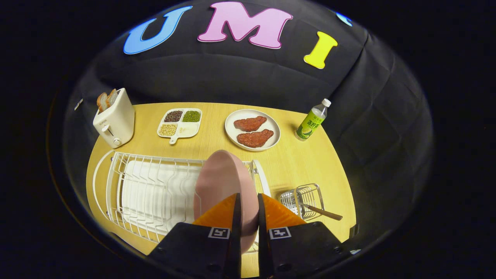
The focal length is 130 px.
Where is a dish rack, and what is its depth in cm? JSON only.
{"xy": [150, 193], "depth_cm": 23.1}
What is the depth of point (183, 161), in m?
0.262
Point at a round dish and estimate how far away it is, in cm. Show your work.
Location: (243, 113)
Edges: (225, 121), (279, 139)
Apparent span = sqrt((279 - 225)**2 + (139 - 121)**2) = 57 px
Real span ~ 20.2 cm
Distance from the camera = focal length * real span / apparent span = 130 * 20.2 / 57 = 46.1 cm
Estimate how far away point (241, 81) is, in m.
0.527
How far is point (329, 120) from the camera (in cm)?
81.8
